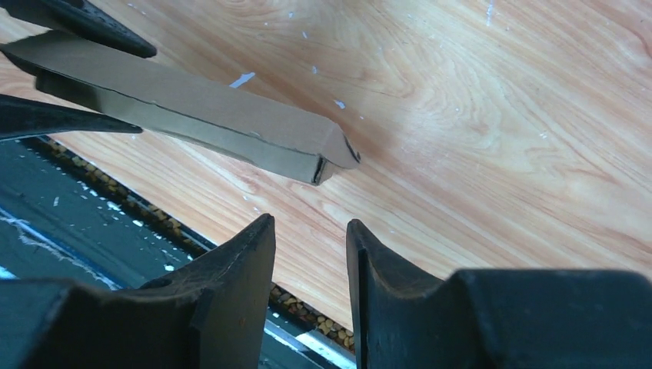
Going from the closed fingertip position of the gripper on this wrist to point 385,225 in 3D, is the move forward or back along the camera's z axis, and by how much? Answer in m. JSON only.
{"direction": "forward", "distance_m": 0.074}

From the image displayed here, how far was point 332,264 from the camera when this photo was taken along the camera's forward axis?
23.7 centimetres

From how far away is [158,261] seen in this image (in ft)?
0.86

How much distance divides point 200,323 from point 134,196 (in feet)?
0.76

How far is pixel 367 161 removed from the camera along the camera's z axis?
8.40 inches

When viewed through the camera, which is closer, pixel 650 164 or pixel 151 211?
pixel 650 164

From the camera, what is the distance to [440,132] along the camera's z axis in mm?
201

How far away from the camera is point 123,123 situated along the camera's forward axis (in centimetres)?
15.3

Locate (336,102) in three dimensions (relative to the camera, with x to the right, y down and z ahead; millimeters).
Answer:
(8, -50, 206)

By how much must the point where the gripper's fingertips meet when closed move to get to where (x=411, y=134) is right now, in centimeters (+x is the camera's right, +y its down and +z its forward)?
(6.1, -4.8, 5.5)

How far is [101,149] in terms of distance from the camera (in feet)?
0.79

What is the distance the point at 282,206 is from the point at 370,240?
0.13m

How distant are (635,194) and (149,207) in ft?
1.07

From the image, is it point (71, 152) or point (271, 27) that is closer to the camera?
point (271, 27)

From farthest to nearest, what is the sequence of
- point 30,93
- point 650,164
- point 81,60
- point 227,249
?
point 30,93
point 650,164
point 81,60
point 227,249

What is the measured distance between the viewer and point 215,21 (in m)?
0.20

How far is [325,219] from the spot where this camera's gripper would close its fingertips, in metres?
0.08

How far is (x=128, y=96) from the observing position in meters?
0.13

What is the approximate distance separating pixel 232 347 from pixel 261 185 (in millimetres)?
154

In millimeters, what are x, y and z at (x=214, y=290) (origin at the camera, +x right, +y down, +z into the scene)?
(-23, 23, 69)

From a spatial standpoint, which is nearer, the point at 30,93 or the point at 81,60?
the point at 81,60

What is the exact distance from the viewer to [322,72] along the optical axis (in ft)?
0.67

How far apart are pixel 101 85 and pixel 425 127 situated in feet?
0.55

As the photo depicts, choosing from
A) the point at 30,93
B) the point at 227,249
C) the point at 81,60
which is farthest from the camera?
the point at 30,93

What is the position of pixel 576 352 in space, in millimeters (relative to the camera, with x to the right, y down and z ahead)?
(23, 15, 29)

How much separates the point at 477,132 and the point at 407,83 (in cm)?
5.2

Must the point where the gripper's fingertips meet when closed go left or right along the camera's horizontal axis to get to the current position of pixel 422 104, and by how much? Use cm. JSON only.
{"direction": "right", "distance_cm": 6.6}
